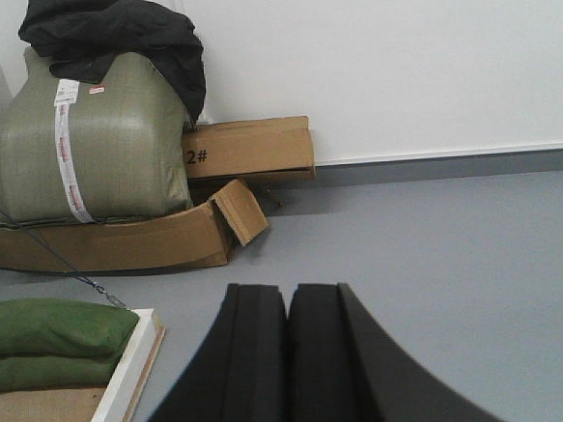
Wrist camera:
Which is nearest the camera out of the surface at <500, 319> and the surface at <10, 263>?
The surface at <500, 319>

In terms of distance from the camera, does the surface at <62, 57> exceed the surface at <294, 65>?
No

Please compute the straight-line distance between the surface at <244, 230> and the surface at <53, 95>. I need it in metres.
0.77 meters

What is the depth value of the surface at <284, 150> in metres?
1.74 meters

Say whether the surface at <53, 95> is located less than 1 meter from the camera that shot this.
No

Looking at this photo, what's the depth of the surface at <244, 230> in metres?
1.65 meters

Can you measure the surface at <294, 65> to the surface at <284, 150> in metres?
0.37 meters

